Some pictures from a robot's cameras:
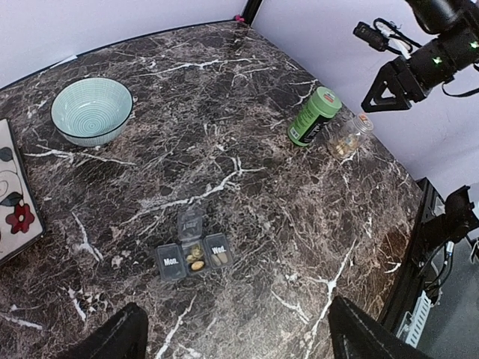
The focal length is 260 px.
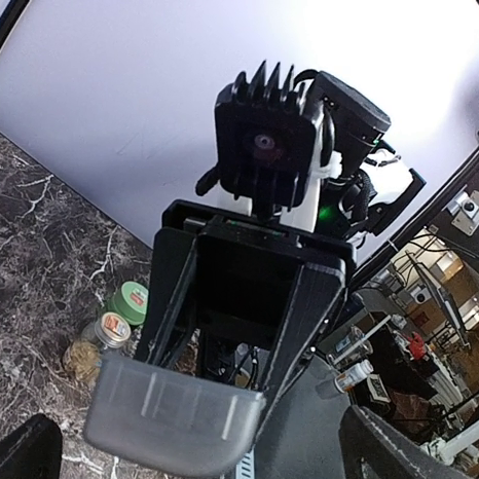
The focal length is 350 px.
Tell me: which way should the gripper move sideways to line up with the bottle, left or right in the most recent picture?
left
